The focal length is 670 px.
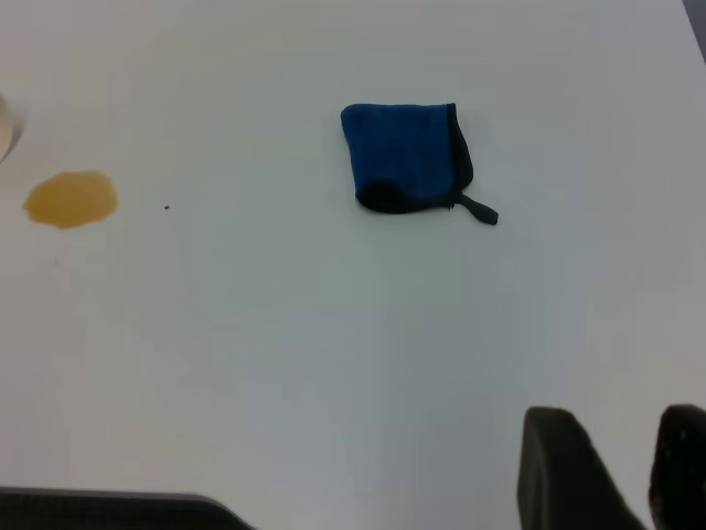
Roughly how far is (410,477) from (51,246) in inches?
13.86

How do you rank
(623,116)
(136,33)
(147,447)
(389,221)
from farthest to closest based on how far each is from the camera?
1. (136,33)
2. (623,116)
3. (389,221)
4. (147,447)

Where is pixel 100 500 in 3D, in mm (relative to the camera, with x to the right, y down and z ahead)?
(-169, 158, 464)

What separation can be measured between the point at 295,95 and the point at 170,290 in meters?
0.242

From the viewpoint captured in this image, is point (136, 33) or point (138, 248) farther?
point (136, 33)

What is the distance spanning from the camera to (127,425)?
49.1 centimetres

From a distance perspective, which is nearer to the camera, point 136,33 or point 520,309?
point 520,309

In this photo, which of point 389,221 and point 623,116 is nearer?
point 389,221

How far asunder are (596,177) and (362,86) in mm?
240

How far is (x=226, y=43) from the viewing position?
70.6 cm

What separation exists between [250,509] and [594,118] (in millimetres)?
473

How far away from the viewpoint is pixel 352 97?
665 mm

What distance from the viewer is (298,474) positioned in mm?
472

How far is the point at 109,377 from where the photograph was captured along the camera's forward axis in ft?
1.674

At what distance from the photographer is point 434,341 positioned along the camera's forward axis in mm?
525

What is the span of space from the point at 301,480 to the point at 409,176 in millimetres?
275

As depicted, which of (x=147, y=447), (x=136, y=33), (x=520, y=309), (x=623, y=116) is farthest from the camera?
(x=136, y=33)

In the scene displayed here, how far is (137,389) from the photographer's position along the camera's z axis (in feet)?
1.657

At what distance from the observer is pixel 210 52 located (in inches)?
27.50

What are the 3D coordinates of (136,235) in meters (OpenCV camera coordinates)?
(-0.181, -0.030, 0.578)

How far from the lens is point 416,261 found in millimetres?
565

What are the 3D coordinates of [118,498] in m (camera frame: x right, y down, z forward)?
(-0.157, 0.156, 0.465)

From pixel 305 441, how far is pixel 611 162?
1.240 ft
